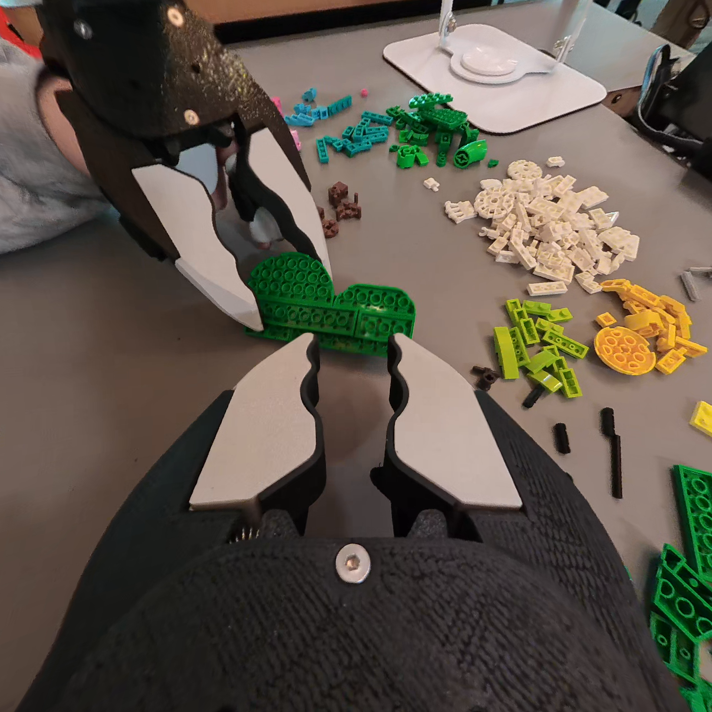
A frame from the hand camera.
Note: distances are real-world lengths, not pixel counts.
How far is point (x=57, y=14) away from point (x=234, y=404)?
17.1 centimeters

Determine whether point (x=422, y=325) is positioned farther from the camera than point (x=656, y=67). Write 1 for yes and 0 for no.
0

How far from the camera would you say point (x=243, y=171) is?
16.4 centimeters

How far is point (x=595, y=84) from me, looking through this camera?
32.4 centimeters

From where this photo was taken, how far away is point (x=234, y=404)?
8.8 centimeters

